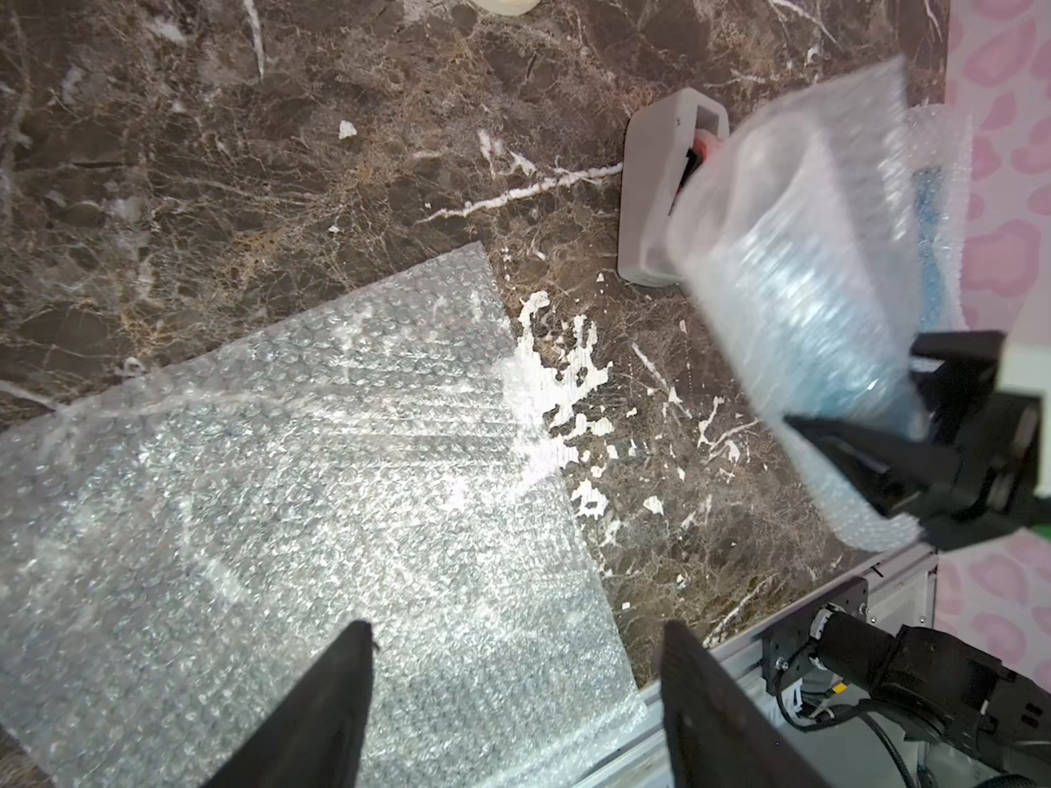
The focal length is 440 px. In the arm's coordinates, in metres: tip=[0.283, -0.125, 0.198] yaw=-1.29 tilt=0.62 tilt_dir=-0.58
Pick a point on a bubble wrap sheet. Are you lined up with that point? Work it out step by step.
Bubble wrap sheet: at (150, 546)
Spot straight below the gripper: (362, 459)
Offset right in the picture ≈ -0.101 m
Offset up in the picture ≈ -0.030 m
Picture right, in the arm's axes = (cos(yaw), sin(yaw)) = (cos(-1.29), sin(-1.29)) = (0.277, -0.961)
Picture up, in the arm's axes = (-sin(yaw), cos(yaw)) = (0.961, 0.277)
Move = offset right × picture right + offset up × picture up = -0.101 × (0.277, -0.961) + (-0.030) × (0.961, 0.277) = (-0.057, 0.089) m
Target = tip + move = (0.283, -0.125) + (-0.057, 0.089) = (0.226, -0.036) m
Distance to move = √((-0.057)² + 0.089²) = 0.106 m
Lined up (within 0.02 m)? 0.106 ≥ 0.02, so no
